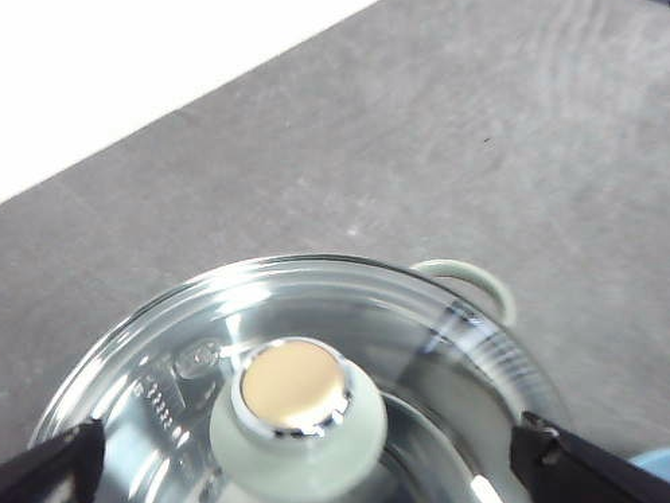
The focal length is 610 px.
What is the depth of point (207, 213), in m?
0.582
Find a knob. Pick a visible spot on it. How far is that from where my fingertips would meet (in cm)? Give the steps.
Where the fingertips would meet: at (311, 434), depth ≈ 13.3 cm
Knob: at (298, 416), depth ≈ 22.3 cm
Ahead = object depth − fingertip depth = 22.3 − 13.3 = 9.0 cm
Right of the fingertips ≈ -0.5 cm
Down from the fingertips ≈ 1.2 cm
Straight-line distance = √(ahead² + right² + down²) = √(9.0² + (-0.5)² + 1.2²) = 9.1 cm
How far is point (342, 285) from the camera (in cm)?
34.0
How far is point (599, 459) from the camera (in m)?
0.106
